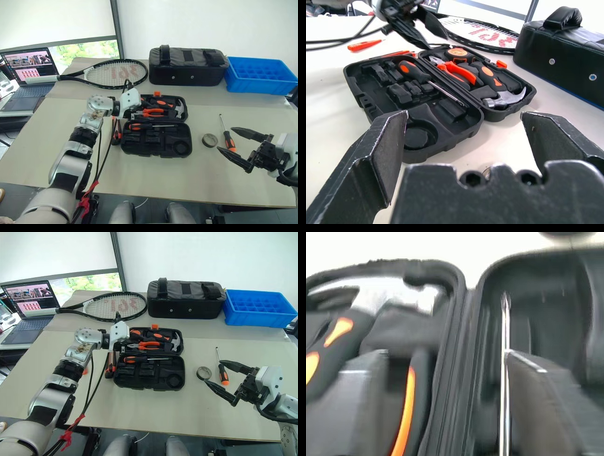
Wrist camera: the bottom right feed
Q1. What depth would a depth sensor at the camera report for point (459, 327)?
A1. ~0.198 m

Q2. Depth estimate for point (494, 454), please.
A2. ~0.153 m

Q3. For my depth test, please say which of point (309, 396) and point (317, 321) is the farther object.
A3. Point (317, 321)

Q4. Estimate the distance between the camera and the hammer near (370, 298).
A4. ~0.233 m

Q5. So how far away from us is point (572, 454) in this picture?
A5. ~0.072 m

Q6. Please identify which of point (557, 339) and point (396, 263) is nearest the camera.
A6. Point (557, 339)

